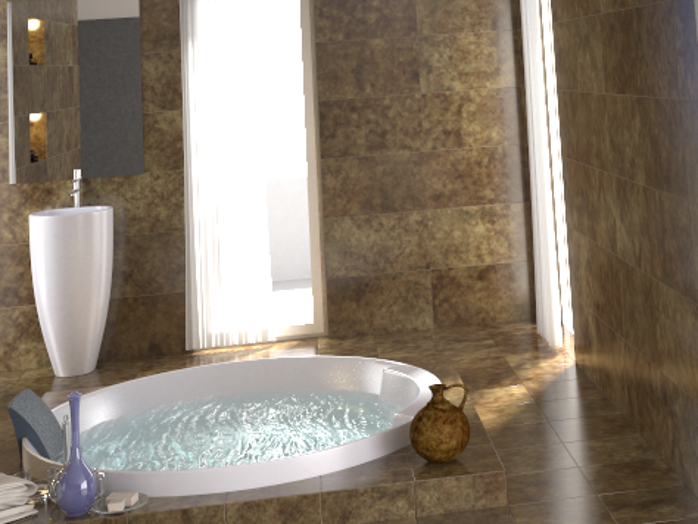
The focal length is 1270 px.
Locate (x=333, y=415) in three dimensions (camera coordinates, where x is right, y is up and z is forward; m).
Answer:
(-0.05, -0.65, 6.16)

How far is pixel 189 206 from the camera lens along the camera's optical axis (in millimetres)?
8006

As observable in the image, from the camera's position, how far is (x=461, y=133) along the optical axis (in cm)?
804

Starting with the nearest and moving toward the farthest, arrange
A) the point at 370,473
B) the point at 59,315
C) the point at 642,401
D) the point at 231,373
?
1. the point at 370,473
2. the point at 642,401
3. the point at 231,373
4. the point at 59,315

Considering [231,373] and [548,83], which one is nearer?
[231,373]

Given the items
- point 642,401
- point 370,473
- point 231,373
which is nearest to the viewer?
point 370,473

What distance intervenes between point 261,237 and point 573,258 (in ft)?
6.89

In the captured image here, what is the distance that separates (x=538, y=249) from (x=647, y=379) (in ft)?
7.09

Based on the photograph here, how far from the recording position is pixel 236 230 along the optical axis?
8025 millimetres

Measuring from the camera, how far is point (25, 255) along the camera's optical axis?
26.4 ft

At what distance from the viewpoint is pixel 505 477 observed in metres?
5.01

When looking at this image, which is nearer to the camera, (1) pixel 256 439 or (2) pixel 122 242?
(1) pixel 256 439

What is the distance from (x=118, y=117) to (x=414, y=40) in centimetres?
184

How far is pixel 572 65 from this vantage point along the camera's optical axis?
249 inches

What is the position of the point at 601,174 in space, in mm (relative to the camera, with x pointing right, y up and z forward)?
(1155, 376, 5916)

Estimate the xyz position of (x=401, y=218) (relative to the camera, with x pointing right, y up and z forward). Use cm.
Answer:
(32, 26, 810)

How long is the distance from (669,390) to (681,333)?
1.14ft

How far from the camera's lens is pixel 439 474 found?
5046 millimetres

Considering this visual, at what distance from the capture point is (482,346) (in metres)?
7.61

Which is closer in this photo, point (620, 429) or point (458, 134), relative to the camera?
point (620, 429)

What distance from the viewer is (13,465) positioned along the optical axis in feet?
18.8

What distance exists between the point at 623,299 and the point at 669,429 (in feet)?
2.36

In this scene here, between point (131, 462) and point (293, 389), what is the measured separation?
1151 millimetres
